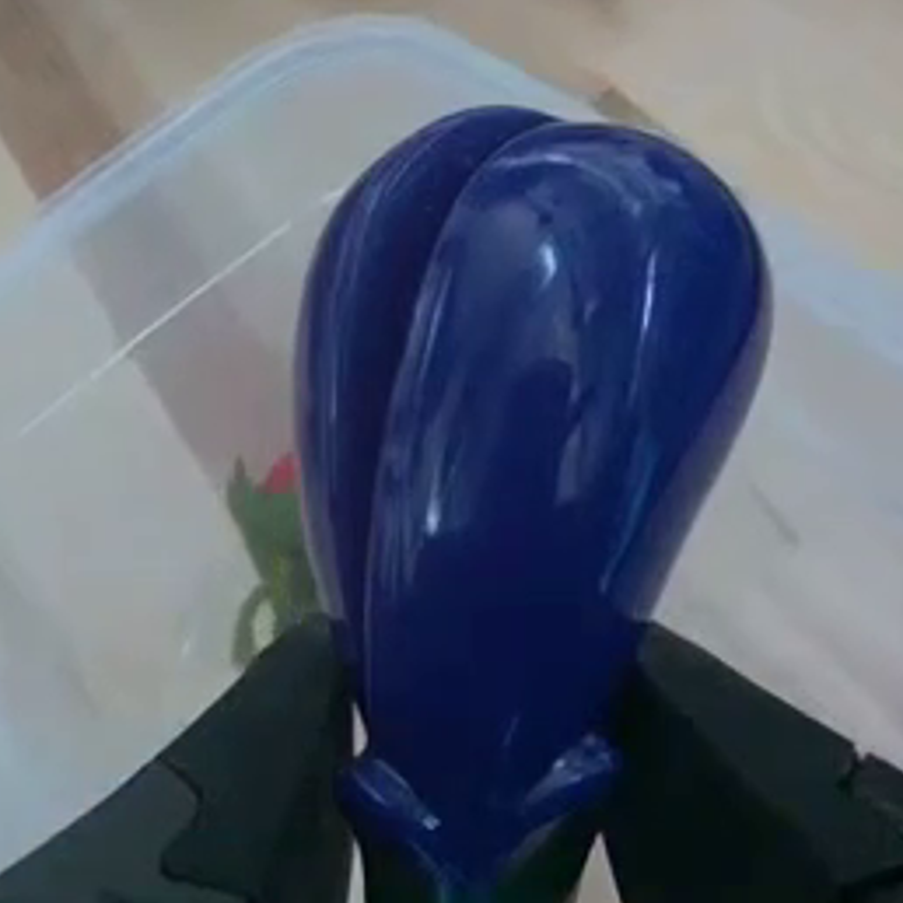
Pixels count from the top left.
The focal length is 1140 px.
> Is the dark blue eggplant seen at (540, 278)'s width under 5 centimetres? Answer yes or no.
Yes
> The length of the dark blue eggplant seen at (540, 278) is what, in centimetres? No need to be exact. Don't use digits.
Six centimetres
> What's the depth of the dark blue eggplant seen at (540, 278) in this frame, in centimetres? No need to be exact. Don't use digits.
Eight centimetres
